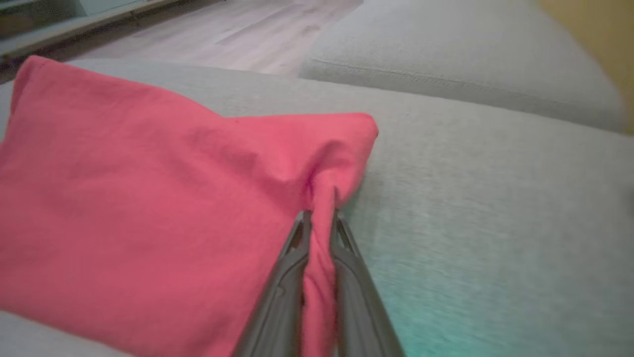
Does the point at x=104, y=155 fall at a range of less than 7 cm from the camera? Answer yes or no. no
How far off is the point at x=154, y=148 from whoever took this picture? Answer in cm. About 12.7 cm from the camera.
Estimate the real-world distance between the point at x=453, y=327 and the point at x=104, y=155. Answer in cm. They're about 18.7 cm apart.
